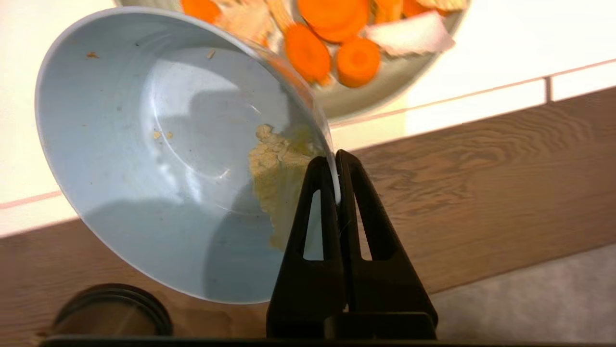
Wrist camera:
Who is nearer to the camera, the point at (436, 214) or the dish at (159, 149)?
dish at (159, 149)
